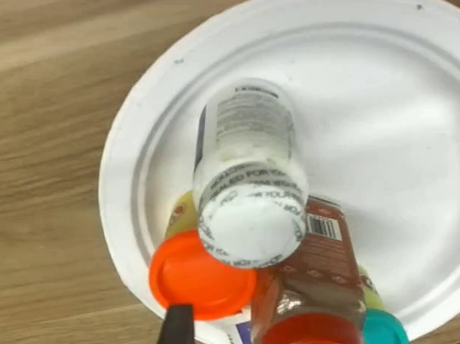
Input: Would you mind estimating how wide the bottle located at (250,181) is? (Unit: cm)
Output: around 4.2 cm
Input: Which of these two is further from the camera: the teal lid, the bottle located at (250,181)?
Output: the teal lid
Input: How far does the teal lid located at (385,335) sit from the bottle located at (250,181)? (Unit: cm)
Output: around 13.1 cm
